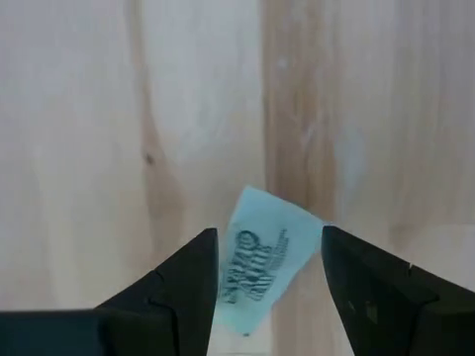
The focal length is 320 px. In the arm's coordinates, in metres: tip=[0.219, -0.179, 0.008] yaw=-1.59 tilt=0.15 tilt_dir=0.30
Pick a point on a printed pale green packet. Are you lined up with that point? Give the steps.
Printed pale green packet: pixel (273, 230)
Where the gripper would land: (267, 232)
Error right in the image ≈ 0.003 m
Error up in the image ≈ 0.001 m
Image right, in the arm's axes = (cos(yaw), sin(yaw)) = (cos(-1.59), sin(-1.59)) = (-0.019, -1.000)
Image up, in the arm's axes = (-sin(yaw), cos(yaw)) = (1.000, -0.019)
Move = error right × image right + error up × image up = 0.003 × (-0.019, -1.000) + 0.001 × (1.000, -0.019) = (0.001, -0.003) m
New position = tip + move = (0.219, -0.179) + (0.001, -0.003) = (0.220, -0.182) m
Distance to move = √(0.001² + (-0.003)²) = 0.003 m
Lined up (within 0.02 m)? 0.003 < 0.02, so yes
